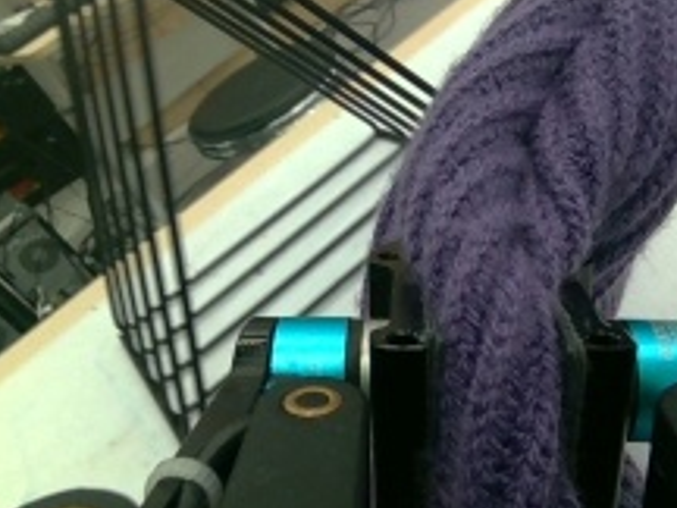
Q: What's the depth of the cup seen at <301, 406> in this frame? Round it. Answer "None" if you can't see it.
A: None
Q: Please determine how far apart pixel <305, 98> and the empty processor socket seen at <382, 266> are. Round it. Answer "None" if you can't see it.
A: None
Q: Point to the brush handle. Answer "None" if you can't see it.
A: None
Q: What's the distance from my viewpoint to the knit seen at <543, 186>? No need to be exact. Answer "None" if you can't see it.
A: 92 millimetres
